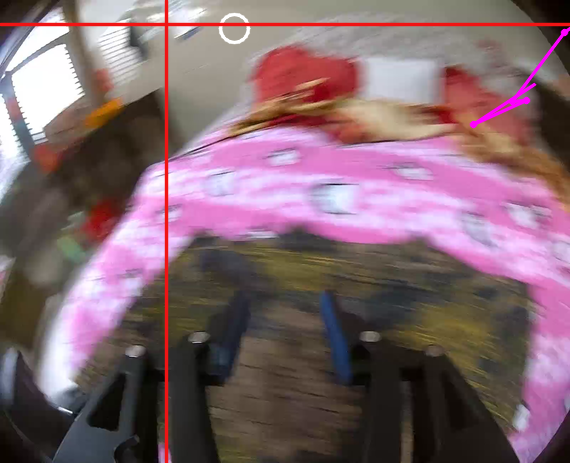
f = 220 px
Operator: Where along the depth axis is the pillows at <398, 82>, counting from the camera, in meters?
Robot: 0.503 m
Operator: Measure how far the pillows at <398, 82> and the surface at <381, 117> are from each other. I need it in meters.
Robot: 0.423 m
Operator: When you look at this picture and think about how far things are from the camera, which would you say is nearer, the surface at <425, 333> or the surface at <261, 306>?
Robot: the surface at <425, 333>
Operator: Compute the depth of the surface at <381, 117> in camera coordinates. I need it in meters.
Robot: 0.297 m
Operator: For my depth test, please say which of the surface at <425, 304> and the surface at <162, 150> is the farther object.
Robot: the surface at <162, 150>
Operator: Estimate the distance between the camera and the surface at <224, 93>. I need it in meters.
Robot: 1.154 m
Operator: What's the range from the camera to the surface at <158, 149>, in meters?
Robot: 1.618 m
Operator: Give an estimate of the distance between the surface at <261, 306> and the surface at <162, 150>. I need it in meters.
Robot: 2.078 m
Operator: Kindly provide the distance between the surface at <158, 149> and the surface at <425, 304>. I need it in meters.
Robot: 2.124 m
